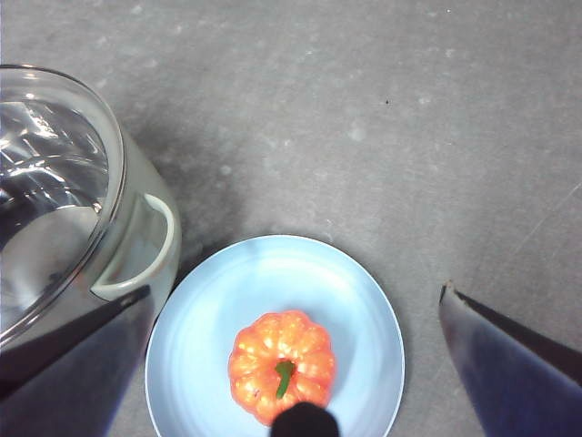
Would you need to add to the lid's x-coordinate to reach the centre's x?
yes
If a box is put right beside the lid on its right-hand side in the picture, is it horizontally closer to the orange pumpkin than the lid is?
yes
